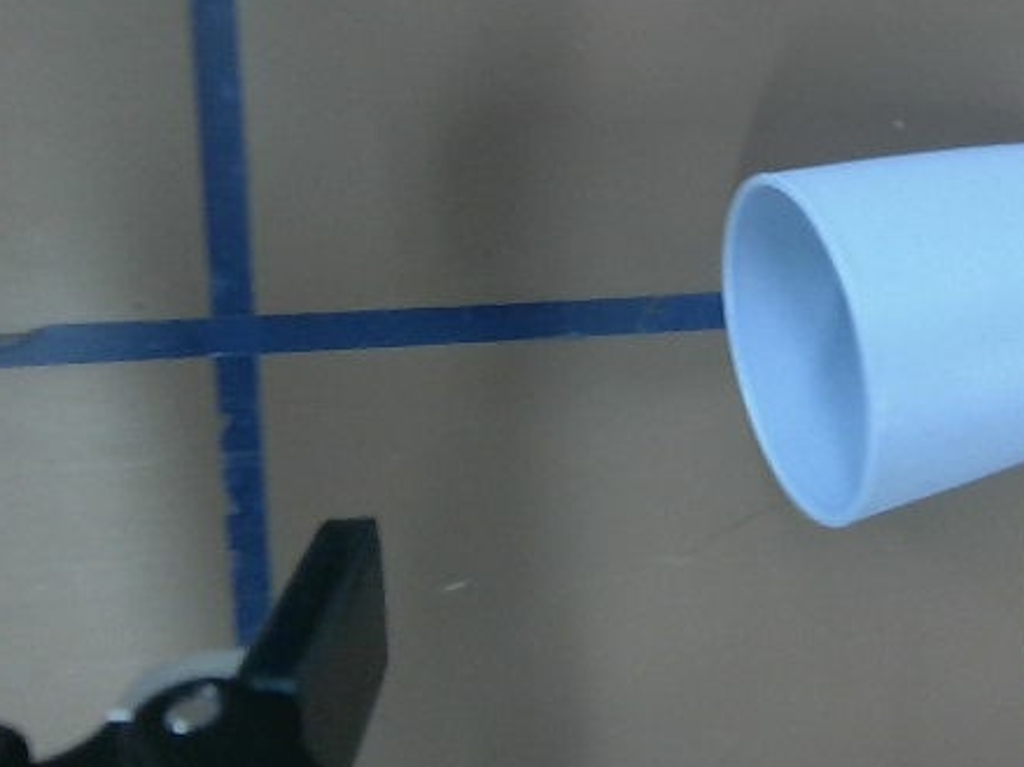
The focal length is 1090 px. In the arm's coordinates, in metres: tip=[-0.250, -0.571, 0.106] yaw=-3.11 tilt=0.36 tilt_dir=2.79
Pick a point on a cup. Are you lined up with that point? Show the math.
Cup: pixel (959, 313)
Going straight down, the gripper lands at: (526, 299)
Offset right in the picture ≈ 0.071 m
Offset up in the picture ≈ 0.012 m
Picture right, in the arm's axes = (cos(yaw), sin(yaw)) = (cos(-3.11), sin(-3.11)) = (-1.000, -0.032)
Picture up, in the arm's axes = (-sin(yaw), cos(yaw)) = (0.032, -1.000)
Move = offset right × picture right + offset up × picture up = 0.071 × (-1.000, -0.032) + 0.012 × (0.032, -1.000) = (-0.071, -0.014) m
Goal = tip + move = (-0.250, -0.571) + (-0.071, -0.014) = (-0.321, -0.585) m
Distance to move = √((-0.071)² + (-0.014)²) = 0.072 m
Lined up (within 0.02 m)? 0.072 ≥ 0.02, so no
